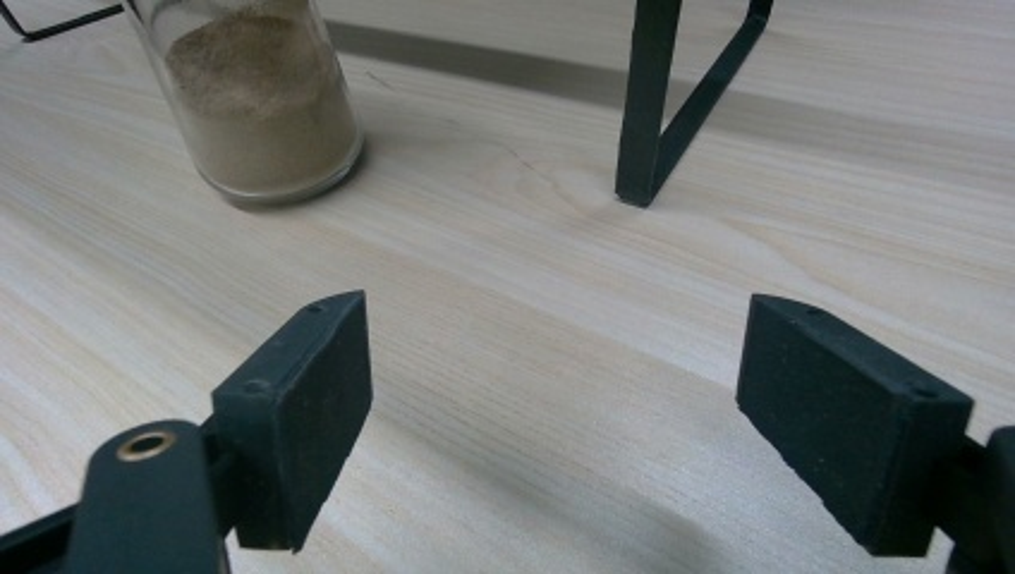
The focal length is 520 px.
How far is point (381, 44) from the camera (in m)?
0.165
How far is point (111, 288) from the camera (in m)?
0.091
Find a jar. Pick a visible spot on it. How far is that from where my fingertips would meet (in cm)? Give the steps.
Where the fingertips would meet: at (547, 317), depth ≈ 11.2 cm
Jar: at (240, 53), depth ≈ 8.8 cm
Forward = object depth - fingertip depth = 8.8 - 11.2 = -2.4 cm
Right of the fingertips ≈ -5.4 cm
Down from the fingertips ≈ -4.6 cm
Total distance = √(forward² + right² + down²) = √((-2.4)² + (-5.4)² + (-4.6)²) = 7.5 cm
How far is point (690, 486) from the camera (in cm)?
6.2
